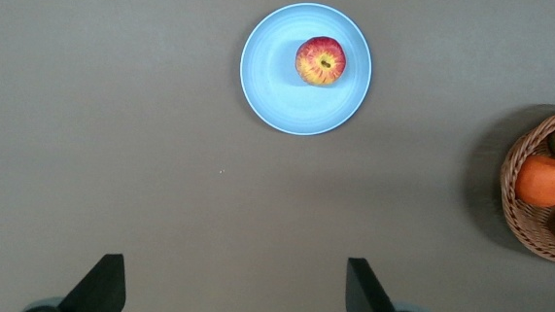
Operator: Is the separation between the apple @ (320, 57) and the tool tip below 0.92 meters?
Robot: Yes.
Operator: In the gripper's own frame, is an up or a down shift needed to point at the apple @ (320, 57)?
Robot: Up.
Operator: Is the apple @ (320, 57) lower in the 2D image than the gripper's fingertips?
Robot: No.
